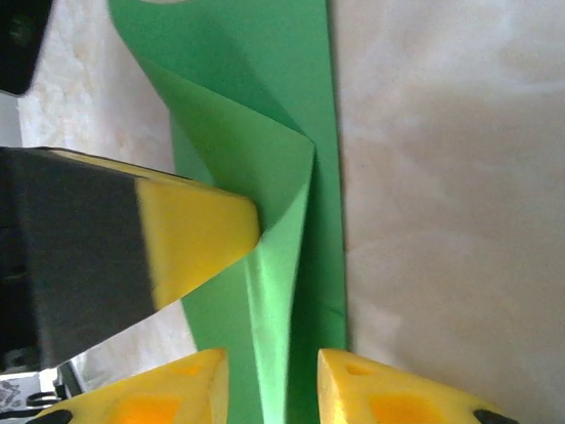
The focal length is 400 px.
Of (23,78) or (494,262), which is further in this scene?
(23,78)

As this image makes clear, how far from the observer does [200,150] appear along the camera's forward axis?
0.499 feet

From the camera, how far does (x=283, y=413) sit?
12.7 centimetres

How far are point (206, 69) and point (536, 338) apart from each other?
126mm

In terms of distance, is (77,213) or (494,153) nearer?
(494,153)

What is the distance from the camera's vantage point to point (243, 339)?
14.5cm

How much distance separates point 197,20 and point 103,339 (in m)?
0.112

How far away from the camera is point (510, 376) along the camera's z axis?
77 mm

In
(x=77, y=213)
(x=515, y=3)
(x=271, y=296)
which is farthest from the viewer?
(x=271, y=296)

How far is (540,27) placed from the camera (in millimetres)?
66

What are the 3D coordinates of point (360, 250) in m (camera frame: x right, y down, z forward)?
(0.020, 0.010, 0.101)

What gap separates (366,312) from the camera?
0.102 metres

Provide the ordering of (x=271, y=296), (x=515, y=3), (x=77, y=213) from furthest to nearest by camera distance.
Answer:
(x=271, y=296) > (x=77, y=213) > (x=515, y=3)

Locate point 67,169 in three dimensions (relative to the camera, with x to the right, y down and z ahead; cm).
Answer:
(-5.4, -1.1, 9.8)

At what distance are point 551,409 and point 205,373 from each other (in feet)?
0.207

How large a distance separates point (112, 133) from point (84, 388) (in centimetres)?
30.2

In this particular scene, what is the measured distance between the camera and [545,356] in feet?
0.236

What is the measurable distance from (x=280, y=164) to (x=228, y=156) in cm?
2.7

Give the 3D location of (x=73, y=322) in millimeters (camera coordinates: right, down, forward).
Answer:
(-53, 28, 99)

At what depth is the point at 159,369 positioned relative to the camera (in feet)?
0.256

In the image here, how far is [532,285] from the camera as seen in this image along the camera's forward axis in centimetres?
7.2
